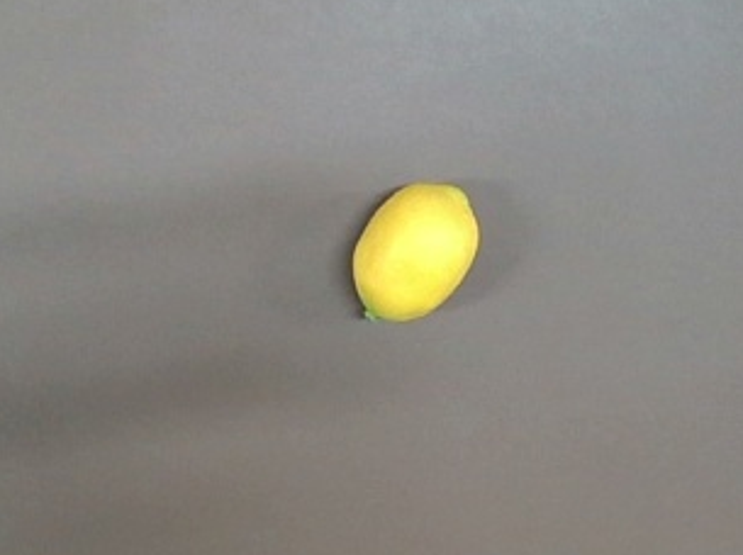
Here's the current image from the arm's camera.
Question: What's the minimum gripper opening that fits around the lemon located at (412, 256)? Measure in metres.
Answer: I'd estimate 0.068 metres.

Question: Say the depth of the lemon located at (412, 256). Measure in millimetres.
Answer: Somewhere near 518 millimetres.

